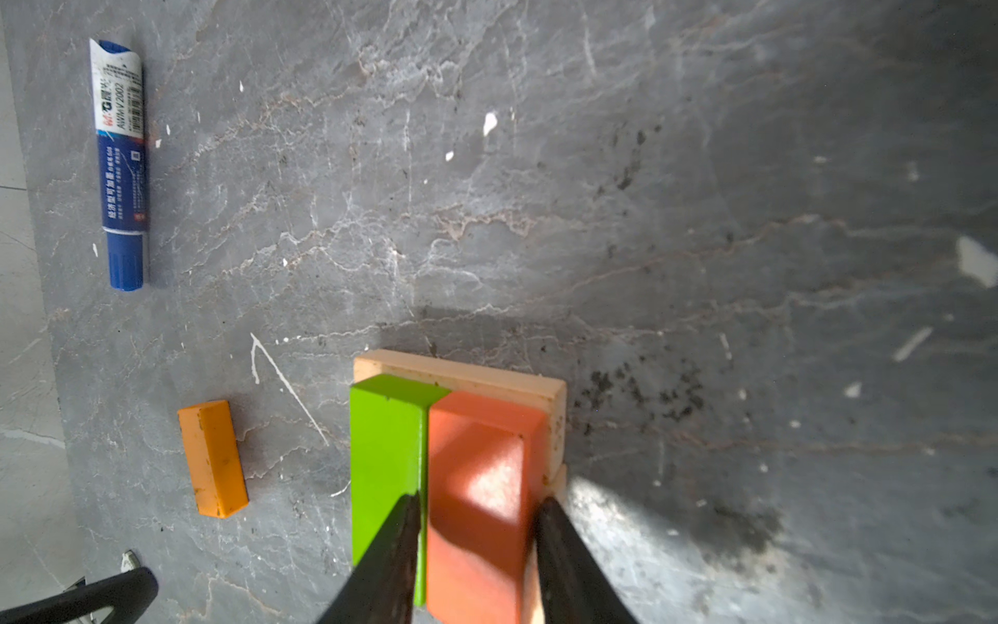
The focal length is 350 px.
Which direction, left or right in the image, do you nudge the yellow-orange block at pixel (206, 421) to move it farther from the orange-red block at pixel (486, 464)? Left.
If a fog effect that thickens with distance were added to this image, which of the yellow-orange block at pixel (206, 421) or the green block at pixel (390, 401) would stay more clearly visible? The green block.
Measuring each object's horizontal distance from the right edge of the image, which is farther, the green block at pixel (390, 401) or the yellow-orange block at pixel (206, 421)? The yellow-orange block.
